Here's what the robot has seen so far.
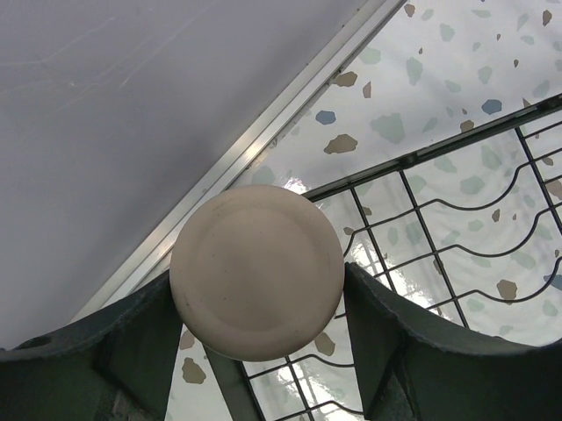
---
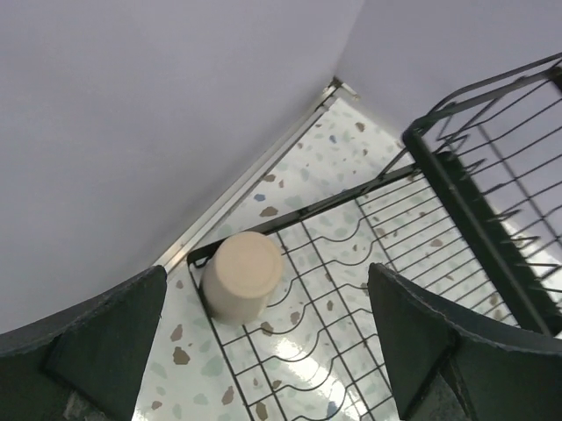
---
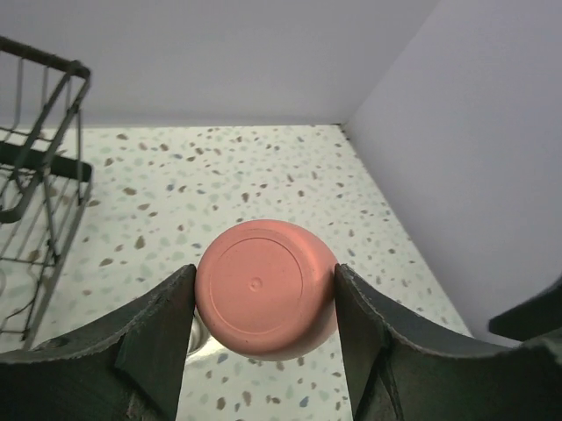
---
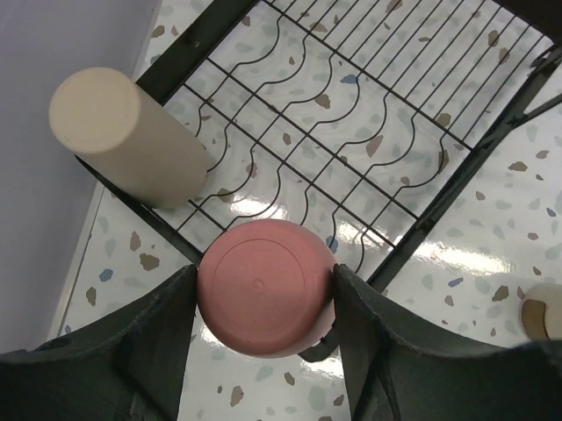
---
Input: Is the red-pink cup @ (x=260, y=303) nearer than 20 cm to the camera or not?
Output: Yes
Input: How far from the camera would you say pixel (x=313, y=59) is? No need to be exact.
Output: 38 cm
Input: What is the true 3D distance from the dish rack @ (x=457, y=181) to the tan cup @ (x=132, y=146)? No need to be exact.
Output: 26 cm
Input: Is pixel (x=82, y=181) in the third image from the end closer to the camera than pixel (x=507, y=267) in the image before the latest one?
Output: Yes
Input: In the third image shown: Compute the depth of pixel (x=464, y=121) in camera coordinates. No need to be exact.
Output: 77 cm
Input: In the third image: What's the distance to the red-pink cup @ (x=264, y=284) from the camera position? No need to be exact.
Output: 13 cm
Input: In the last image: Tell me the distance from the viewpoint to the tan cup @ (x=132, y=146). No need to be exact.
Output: 22 cm
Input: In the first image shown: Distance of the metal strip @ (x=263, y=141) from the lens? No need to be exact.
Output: 29 cm
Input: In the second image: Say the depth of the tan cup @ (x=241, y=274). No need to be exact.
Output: 29 cm
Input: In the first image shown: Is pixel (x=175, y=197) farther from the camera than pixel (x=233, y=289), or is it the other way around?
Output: Pixel (x=175, y=197)
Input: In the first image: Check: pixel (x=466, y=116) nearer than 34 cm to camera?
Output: Yes
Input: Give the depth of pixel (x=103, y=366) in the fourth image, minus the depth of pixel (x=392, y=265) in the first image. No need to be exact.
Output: -20 cm
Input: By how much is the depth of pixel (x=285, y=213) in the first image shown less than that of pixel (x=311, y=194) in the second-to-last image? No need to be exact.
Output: 68 cm
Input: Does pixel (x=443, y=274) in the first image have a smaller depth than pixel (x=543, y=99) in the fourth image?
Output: Yes
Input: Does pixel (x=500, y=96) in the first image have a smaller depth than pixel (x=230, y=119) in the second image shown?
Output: Yes
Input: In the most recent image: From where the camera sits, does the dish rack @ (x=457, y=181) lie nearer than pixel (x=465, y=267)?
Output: Yes
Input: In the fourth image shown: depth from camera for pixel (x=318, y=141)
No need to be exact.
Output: 37 cm
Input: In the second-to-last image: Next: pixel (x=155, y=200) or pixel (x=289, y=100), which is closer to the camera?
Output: Pixel (x=155, y=200)
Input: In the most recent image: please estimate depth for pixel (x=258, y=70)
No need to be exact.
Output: 38 cm
